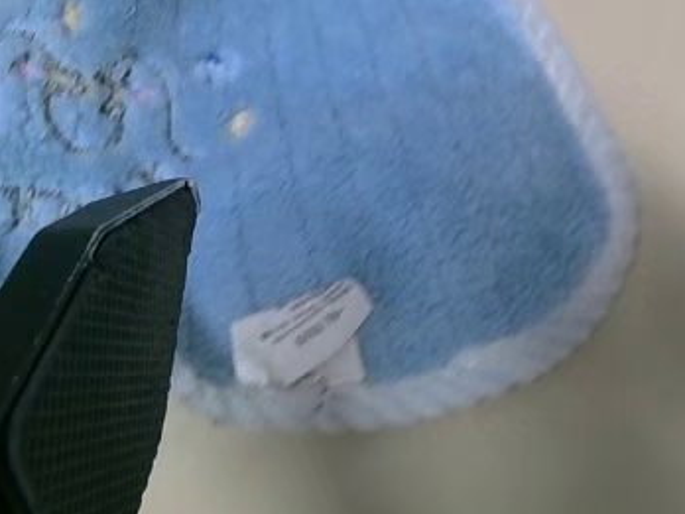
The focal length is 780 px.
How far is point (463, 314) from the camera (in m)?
0.15
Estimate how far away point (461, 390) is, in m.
0.14
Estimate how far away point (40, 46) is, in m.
0.17
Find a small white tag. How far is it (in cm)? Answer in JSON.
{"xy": [290, 343], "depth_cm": 14.0}
